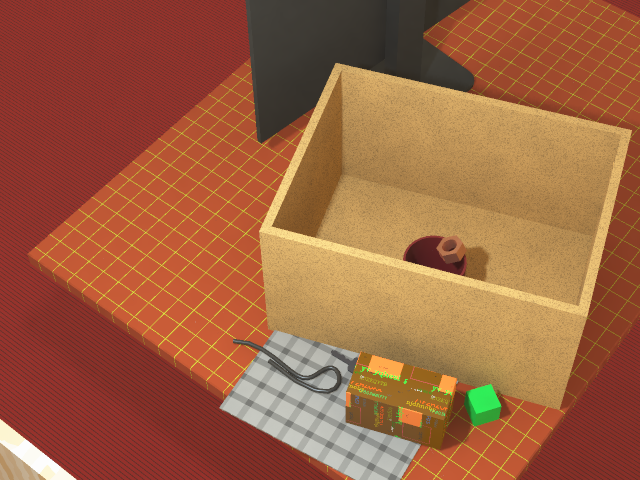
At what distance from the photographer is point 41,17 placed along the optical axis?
3.383m

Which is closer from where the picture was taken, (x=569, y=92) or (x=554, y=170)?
(x=554, y=170)

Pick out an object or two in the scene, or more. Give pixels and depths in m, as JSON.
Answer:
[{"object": "block", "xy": [482, 405], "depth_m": 1.524}]

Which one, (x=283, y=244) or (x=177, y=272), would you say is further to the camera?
(x=177, y=272)

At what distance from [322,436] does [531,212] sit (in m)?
0.455

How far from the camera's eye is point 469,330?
148.1 cm

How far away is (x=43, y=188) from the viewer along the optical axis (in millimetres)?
3012

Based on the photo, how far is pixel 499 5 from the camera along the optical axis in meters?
2.012

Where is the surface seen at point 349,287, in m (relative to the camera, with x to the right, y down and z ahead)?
(0.036, 0.059, 1.493)

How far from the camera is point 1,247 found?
290.5 cm

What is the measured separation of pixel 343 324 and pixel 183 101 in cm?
173.0

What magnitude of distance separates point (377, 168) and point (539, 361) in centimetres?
41.7

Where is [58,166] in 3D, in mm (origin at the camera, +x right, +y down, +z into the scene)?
(-662, -186, 3055)

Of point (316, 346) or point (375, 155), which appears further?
point (375, 155)

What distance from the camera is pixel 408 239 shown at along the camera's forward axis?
172.1cm

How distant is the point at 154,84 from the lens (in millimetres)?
3221

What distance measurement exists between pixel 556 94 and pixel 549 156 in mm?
299

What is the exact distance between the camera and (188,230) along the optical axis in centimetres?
174.0
